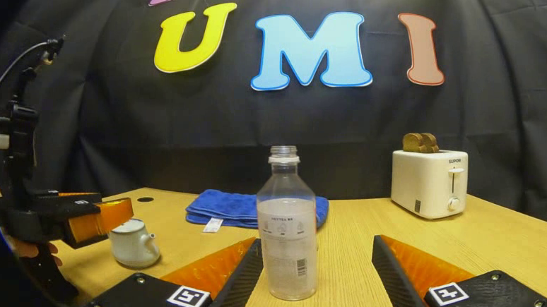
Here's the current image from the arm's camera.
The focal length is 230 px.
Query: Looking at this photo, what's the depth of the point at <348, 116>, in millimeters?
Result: Around 589 millimeters.
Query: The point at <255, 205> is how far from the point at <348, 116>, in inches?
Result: Around 14.2 inches.
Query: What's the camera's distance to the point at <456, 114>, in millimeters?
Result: Around 509 millimeters.
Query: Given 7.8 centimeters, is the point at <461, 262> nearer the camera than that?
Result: No.
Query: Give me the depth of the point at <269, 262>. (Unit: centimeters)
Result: Around 19.9 centimeters.
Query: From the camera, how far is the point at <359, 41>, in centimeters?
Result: Around 55.6 centimeters.
